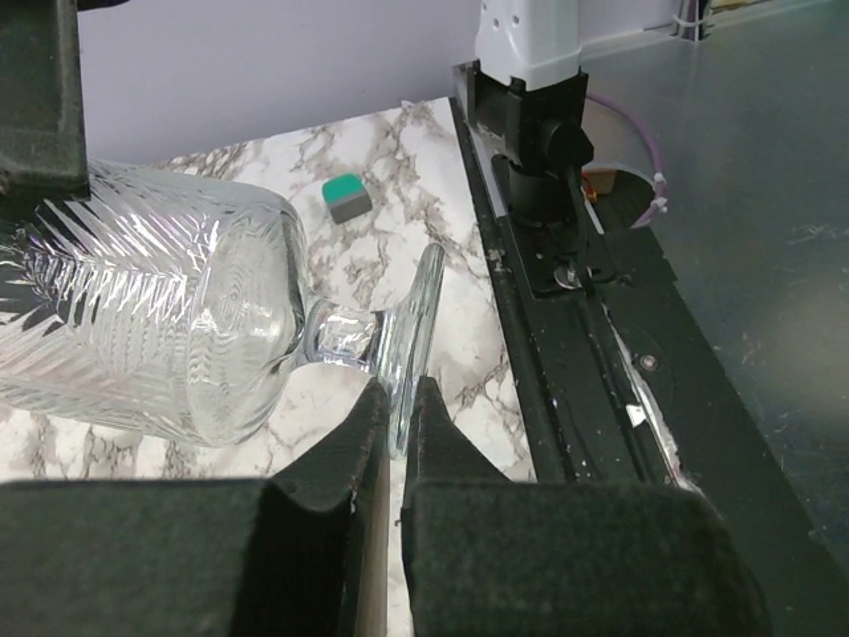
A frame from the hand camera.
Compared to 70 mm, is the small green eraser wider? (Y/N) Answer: N.
